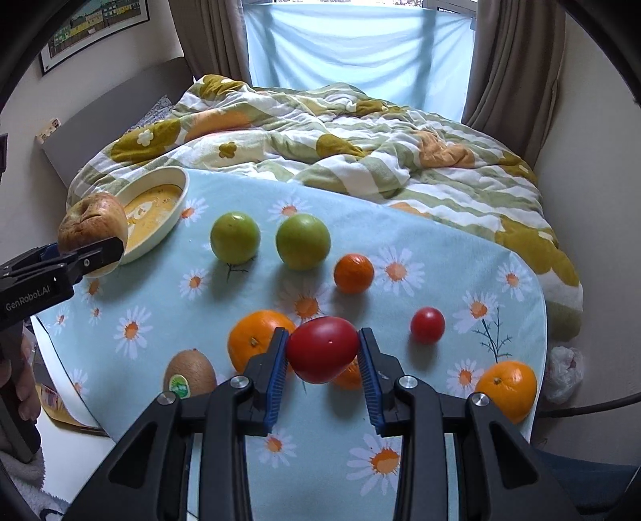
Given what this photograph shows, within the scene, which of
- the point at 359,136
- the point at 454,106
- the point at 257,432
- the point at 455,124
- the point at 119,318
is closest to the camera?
the point at 257,432

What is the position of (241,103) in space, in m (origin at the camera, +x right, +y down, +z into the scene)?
(-0.297, -0.639, 0.725)

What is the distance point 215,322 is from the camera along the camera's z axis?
221 millimetres

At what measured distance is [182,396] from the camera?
0.149m

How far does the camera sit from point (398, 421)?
0.199 feet

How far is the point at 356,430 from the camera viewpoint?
0.545ft

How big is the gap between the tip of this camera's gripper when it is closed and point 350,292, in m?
0.097

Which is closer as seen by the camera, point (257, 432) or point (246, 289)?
point (257, 432)

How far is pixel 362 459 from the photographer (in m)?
0.152

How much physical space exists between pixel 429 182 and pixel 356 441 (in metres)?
0.679

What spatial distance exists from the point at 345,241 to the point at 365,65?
53.04 inches

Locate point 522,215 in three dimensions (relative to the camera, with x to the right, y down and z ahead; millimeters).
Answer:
(542, -158, 484)

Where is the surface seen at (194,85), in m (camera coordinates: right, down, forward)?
(-0.612, -0.910, 0.812)

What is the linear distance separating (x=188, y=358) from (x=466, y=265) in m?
0.295

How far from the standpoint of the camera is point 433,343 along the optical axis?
190mm

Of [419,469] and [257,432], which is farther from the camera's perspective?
[257,432]

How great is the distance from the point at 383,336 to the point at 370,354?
0.126m

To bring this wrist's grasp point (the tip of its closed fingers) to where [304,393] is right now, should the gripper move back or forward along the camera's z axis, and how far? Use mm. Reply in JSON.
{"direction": "forward", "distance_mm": 56}

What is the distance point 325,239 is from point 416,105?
1.363 meters

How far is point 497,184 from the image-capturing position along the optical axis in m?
0.590

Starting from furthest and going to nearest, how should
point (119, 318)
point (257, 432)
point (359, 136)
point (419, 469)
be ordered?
1. point (359, 136)
2. point (119, 318)
3. point (257, 432)
4. point (419, 469)

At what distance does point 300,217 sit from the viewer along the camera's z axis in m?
0.225

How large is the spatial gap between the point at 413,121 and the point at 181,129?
2.990 ft

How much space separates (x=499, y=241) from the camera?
411 millimetres

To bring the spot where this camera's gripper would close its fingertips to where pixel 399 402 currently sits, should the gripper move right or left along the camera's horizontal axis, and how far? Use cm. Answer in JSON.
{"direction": "right", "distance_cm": 2.4}

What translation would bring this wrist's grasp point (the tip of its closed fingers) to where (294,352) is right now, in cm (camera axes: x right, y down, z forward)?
(-1.3, -0.2, -2.6)

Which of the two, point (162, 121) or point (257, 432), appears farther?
point (162, 121)
